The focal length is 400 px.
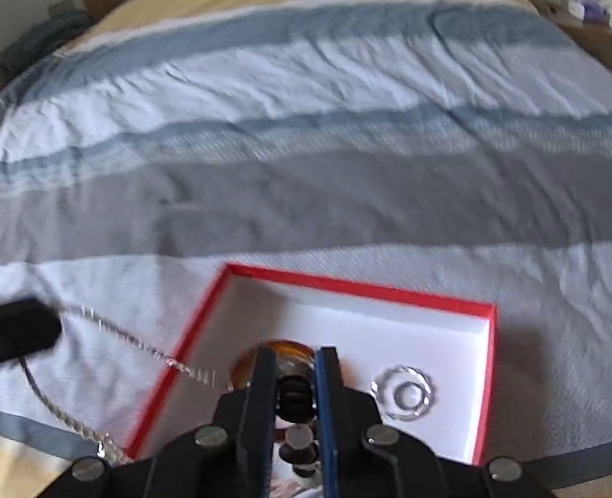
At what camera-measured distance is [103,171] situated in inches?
19.45

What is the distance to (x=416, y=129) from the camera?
1.515ft

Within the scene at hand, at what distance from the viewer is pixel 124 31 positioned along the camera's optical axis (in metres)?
1.097

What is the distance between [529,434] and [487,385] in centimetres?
5.5

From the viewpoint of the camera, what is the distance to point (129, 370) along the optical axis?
0.285 m

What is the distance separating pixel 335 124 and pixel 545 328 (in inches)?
13.74

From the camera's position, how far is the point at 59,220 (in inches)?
17.18

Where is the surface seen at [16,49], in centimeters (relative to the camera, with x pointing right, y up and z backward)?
(-135.9, 95.2, -135.7)

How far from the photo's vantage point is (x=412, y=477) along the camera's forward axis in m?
0.064

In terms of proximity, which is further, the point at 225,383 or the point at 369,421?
the point at 225,383

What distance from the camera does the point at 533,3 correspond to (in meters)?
1.235

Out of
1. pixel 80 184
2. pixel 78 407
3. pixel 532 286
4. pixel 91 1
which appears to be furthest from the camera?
pixel 91 1

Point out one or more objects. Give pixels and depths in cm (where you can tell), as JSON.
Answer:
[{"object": "silver chain", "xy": [146, 353]}, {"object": "clear ring", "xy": [404, 391]}, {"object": "striped bed", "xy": [336, 178], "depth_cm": 41.4}, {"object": "red-rimmed box", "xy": [488, 336], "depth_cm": 24.7}]

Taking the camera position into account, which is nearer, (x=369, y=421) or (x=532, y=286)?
(x=369, y=421)

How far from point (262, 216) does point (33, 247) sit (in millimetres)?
296

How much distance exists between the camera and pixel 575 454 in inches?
7.62

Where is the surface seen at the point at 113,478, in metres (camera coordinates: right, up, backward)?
(-0.038, -0.046, -0.064)

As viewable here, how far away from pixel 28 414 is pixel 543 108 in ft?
2.343
